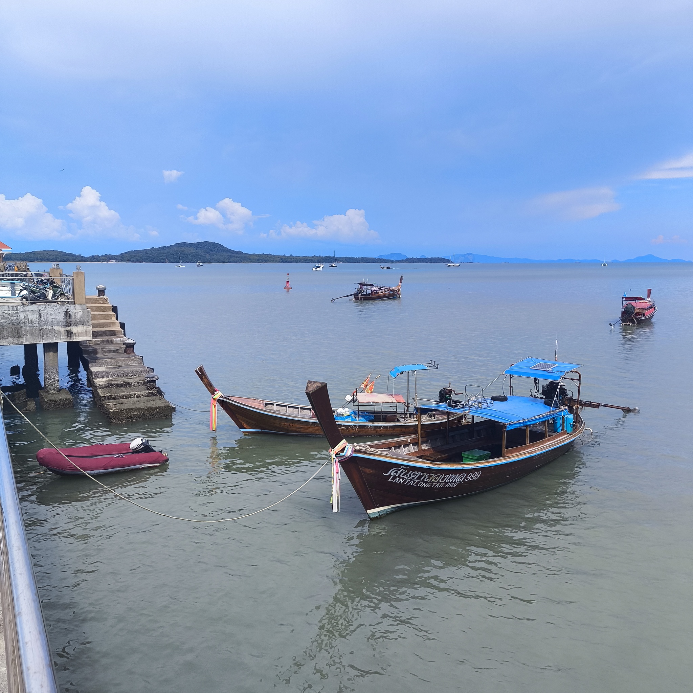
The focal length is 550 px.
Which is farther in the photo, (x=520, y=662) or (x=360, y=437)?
(x=360, y=437)

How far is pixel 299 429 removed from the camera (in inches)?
857

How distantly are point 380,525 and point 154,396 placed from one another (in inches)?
561

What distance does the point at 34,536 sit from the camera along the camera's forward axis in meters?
14.0

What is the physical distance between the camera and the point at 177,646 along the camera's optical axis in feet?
34.0

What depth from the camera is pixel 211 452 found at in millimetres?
20406

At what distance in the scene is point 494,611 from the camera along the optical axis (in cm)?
1149

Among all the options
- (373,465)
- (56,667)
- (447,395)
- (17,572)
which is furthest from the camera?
(447,395)

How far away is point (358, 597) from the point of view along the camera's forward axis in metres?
12.0

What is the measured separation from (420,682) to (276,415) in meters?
12.9

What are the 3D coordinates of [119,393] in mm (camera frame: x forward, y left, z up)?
(24531, 10191, -2090)

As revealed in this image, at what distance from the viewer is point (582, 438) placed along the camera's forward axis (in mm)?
22219

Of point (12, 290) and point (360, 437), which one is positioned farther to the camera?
point (12, 290)

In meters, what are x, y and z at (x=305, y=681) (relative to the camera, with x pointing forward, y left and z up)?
(9.68, 0.72, -5.93)

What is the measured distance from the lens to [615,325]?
5628 centimetres

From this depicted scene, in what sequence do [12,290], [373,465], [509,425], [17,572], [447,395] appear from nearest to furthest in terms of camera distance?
[17,572] → [373,465] → [509,425] → [447,395] → [12,290]

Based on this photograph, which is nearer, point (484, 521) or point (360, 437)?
point (484, 521)

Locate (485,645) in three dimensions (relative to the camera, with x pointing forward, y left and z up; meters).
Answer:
(10.50, -2.66, -5.75)

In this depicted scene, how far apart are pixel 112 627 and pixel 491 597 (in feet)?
26.0

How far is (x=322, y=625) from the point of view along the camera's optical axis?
36.4 feet

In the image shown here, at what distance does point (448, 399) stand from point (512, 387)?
11.4 m

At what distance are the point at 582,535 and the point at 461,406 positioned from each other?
5207 mm

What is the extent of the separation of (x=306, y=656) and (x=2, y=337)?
20.6 metres
